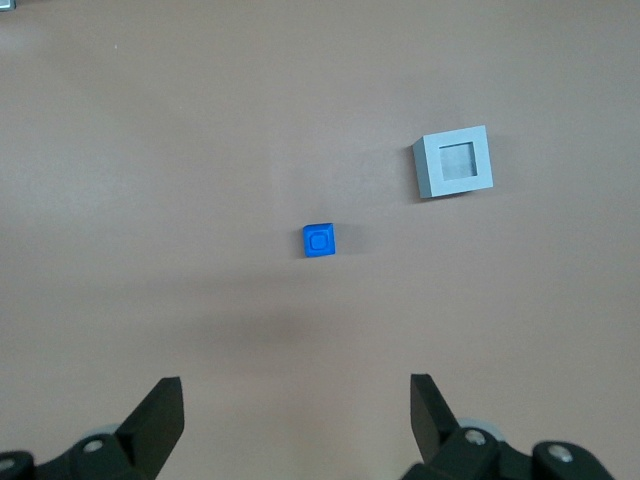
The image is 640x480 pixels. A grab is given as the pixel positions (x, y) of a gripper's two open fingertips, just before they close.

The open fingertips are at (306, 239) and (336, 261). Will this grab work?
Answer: No

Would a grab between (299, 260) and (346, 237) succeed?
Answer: Yes

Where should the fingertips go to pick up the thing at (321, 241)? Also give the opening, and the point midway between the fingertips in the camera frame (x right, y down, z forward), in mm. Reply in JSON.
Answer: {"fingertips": [[299, 241], [340, 237]], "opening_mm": 67, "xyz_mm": [-7, -2, 618]}

